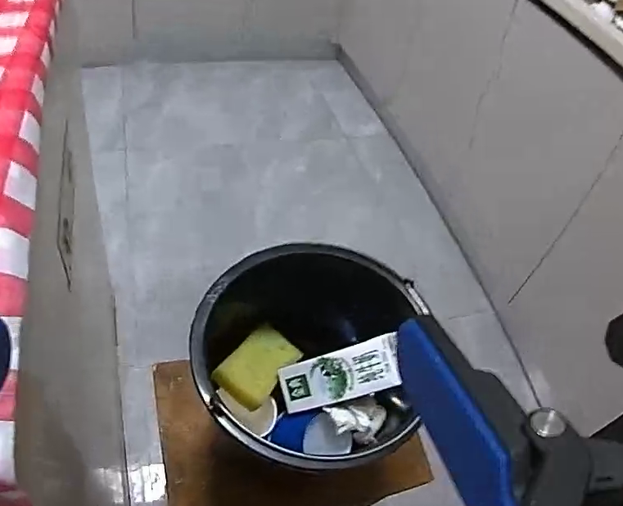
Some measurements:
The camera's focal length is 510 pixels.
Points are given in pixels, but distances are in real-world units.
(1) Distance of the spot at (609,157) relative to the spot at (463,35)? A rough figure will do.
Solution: ~0.58m.
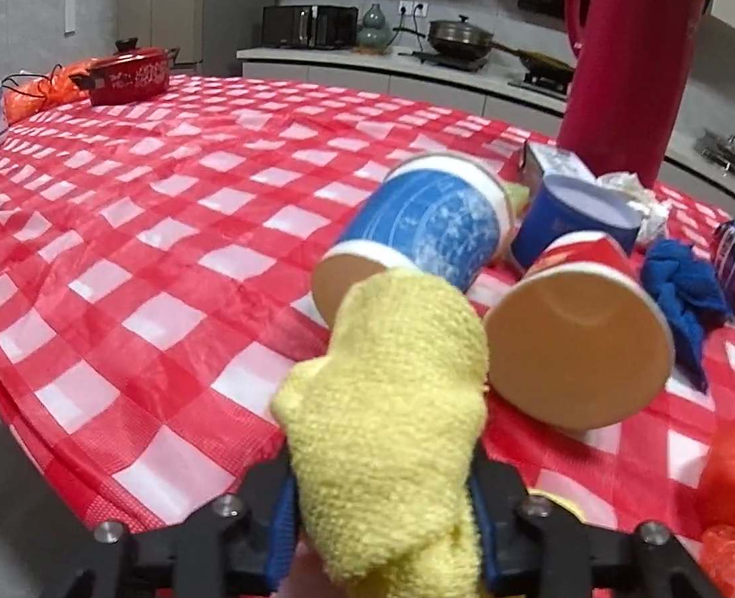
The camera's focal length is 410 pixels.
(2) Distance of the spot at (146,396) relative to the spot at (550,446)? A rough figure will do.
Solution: ~0.16m.
